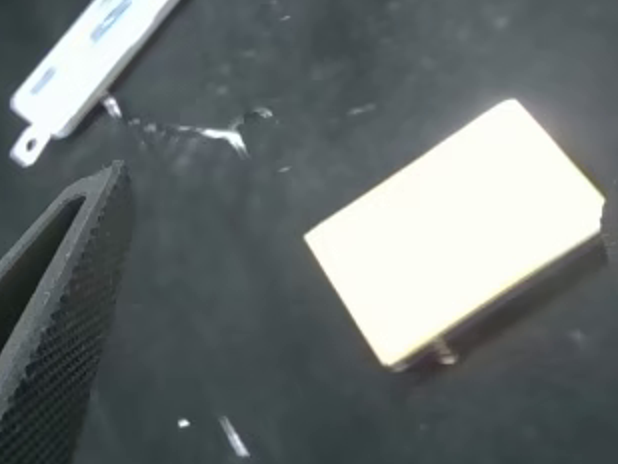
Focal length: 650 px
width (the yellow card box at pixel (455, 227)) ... 6.1 cm
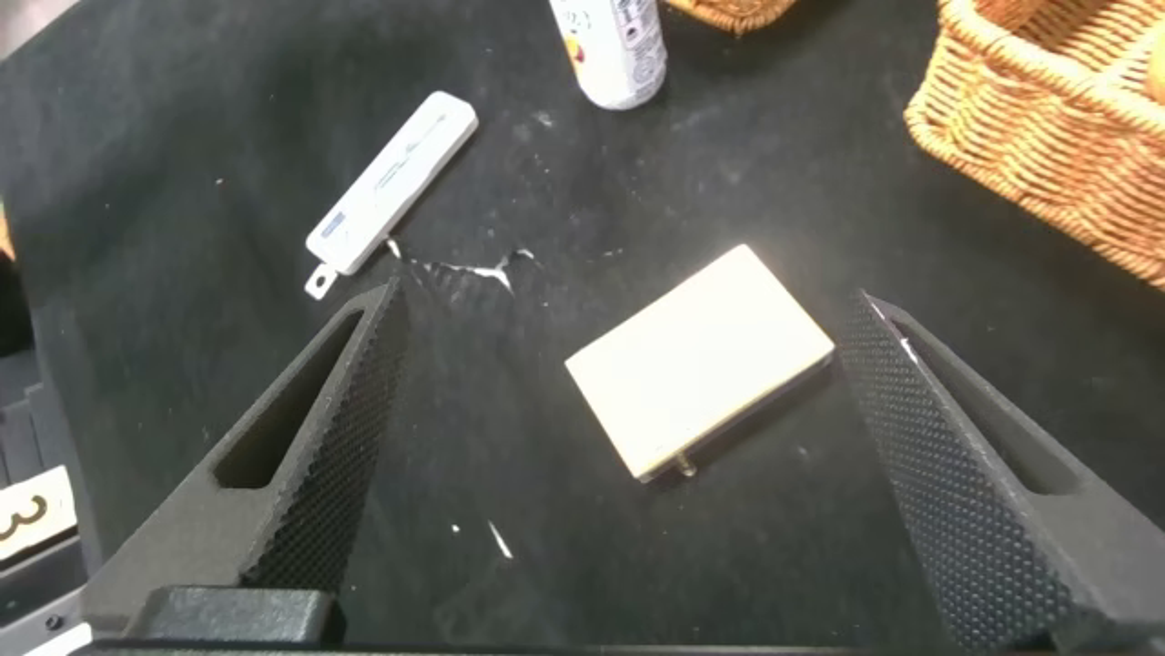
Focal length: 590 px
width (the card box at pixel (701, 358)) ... 6.2 cm
